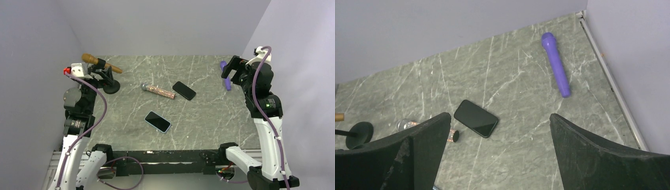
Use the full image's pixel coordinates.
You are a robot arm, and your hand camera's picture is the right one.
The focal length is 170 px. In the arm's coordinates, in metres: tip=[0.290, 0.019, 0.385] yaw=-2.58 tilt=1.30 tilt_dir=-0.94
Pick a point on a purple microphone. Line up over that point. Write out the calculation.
Purple microphone: at (556, 69)
Going straight down, the gripper lands at: (538, 153)
Gap right in the picture ≈ 0.077 m
Gap up in the picture ≈ 0.245 m
Picture right, in the arm's axes = (cos(yaw), sin(yaw)) = (cos(-2.58), sin(-2.58)) = (-0.846, -0.533)
Picture up, in the arm's axes = (-sin(yaw), cos(yaw)) = (0.533, -0.846)
Move = gap right × picture right + gap up × picture up = 0.077 × (-0.846, -0.533) + 0.245 × (0.533, -0.846) = (0.065, -0.248) m
Goal = tip + move = (0.290, 0.019) + (0.065, -0.248) = (0.355, -0.229) m
Distance to move = √(0.065² + (-0.248)²) = 0.256 m
Lined up already (within 0.02 m)? 0.256 ≥ 0.02, so no
